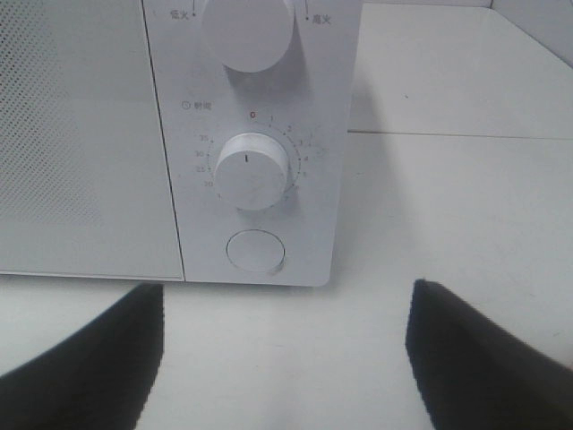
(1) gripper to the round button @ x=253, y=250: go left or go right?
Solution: Left.
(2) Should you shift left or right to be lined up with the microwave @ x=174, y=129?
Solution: Left.
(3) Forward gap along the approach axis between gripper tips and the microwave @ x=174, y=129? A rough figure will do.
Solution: 0.12 m.
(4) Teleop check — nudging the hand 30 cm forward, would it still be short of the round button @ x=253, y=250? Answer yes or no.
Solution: No.
